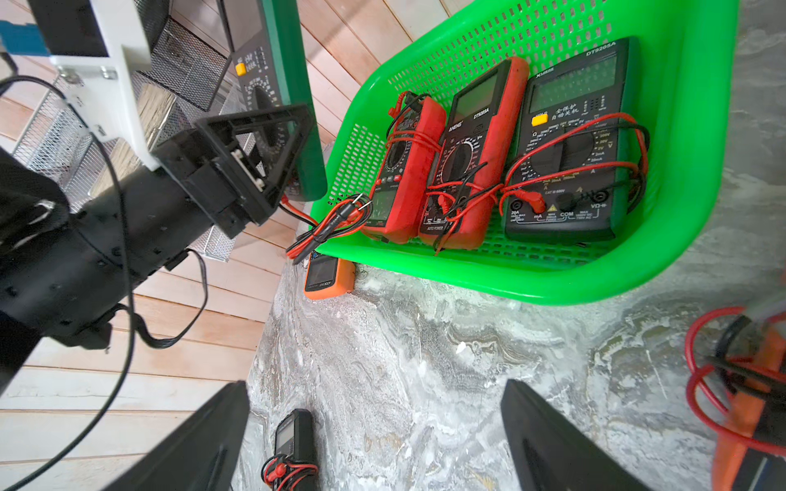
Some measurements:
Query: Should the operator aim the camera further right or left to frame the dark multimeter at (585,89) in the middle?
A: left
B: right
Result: B
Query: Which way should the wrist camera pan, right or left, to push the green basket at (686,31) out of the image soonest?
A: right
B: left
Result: B
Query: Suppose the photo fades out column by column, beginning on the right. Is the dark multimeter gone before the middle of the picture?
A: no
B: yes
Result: B
